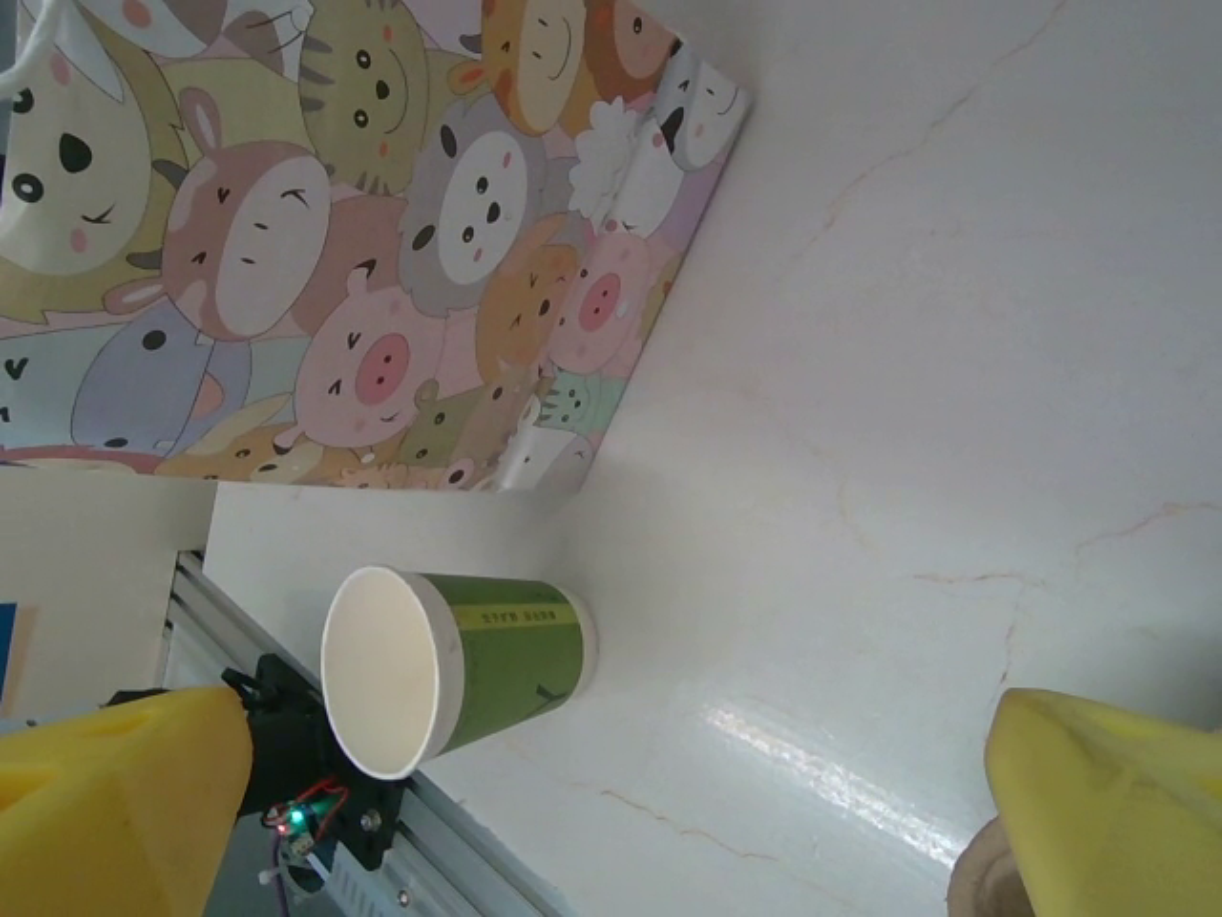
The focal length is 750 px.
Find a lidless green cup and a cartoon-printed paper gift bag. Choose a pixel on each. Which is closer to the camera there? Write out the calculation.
Lidless green cup: pixel (440, 663), depth ~ 28.9 cm
Cartoon-printed paper gift bag: pixel (340, 243), depth ~ 22.4 cm
Compare the depths: 22.4 < 28.9
Closer to the camera: cartoon-printed paper gift bag
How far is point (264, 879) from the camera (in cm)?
55.2
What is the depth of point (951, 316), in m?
0.280
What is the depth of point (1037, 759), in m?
0.084
